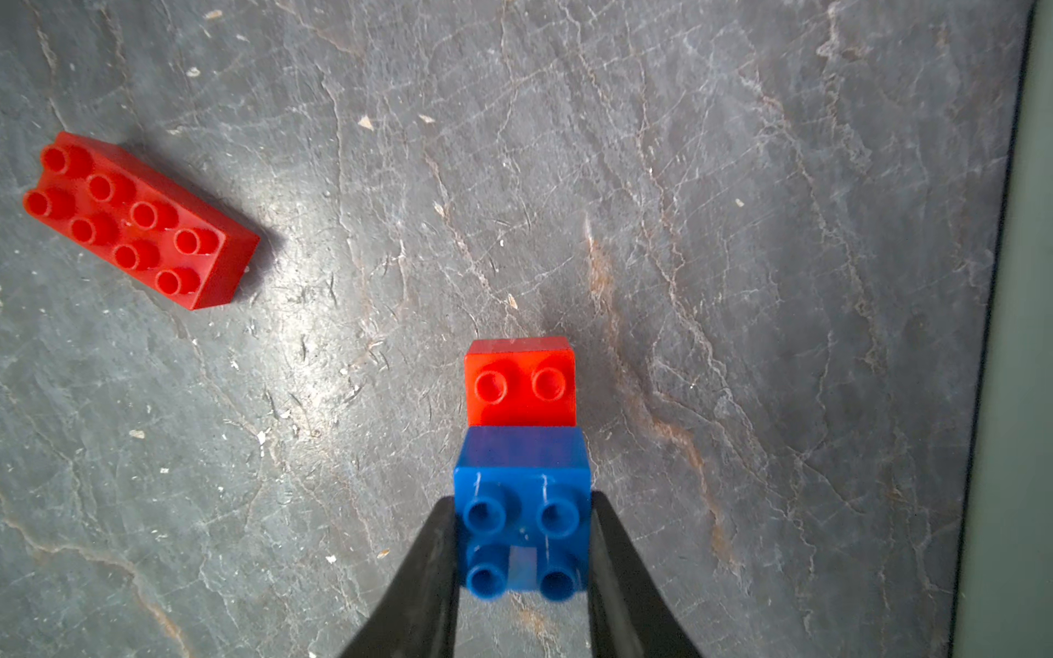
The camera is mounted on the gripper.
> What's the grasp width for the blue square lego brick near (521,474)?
~3.0 cm
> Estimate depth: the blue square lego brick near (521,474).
~8.3 cm
